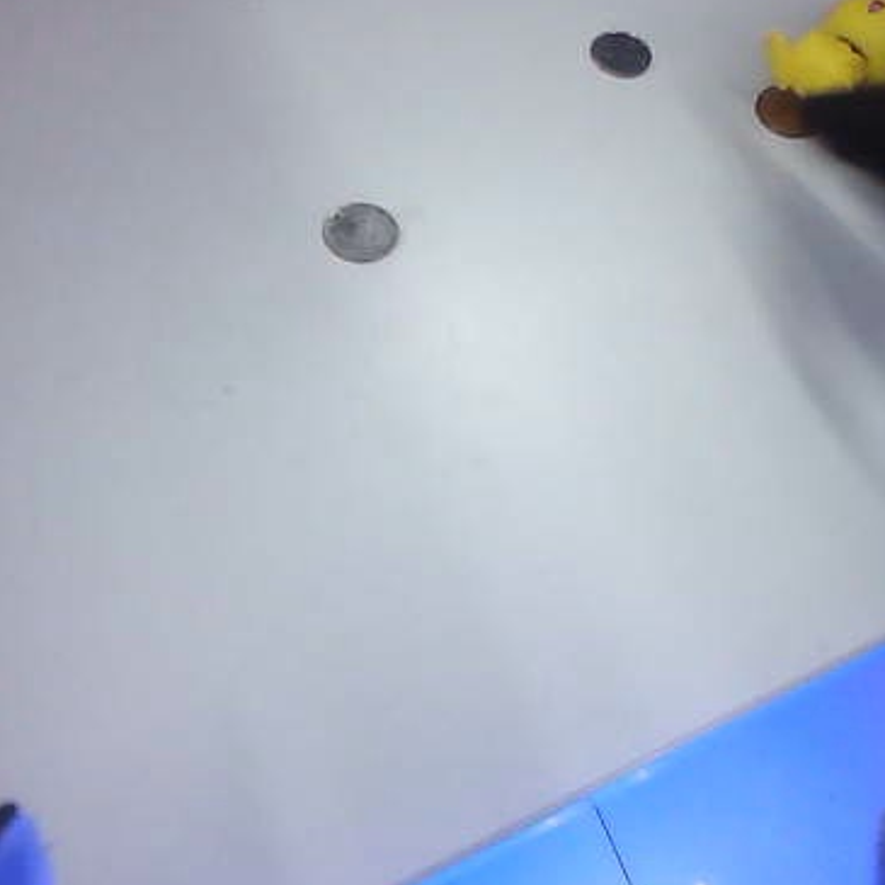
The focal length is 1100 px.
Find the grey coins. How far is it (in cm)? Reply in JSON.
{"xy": [362, 236], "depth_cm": 28.2}
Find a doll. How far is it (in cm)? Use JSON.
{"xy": [847, 40], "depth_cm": 31.8}
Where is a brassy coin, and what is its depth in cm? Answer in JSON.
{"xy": [781, 115], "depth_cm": 32.7}
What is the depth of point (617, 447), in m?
0.264
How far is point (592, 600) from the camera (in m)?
0.243
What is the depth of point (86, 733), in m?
0.213
